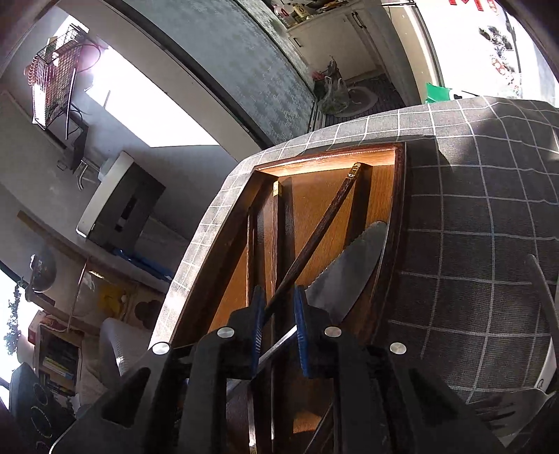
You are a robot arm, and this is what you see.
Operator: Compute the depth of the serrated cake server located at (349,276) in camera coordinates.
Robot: 0.131 m
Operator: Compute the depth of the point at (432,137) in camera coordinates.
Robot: 0.146 m
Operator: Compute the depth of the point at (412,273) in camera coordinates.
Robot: 0.118 m
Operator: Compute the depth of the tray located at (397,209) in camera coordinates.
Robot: 0.119 m
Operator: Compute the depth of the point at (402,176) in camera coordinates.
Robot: 0.127 m
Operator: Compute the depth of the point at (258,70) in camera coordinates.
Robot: 0.841 m
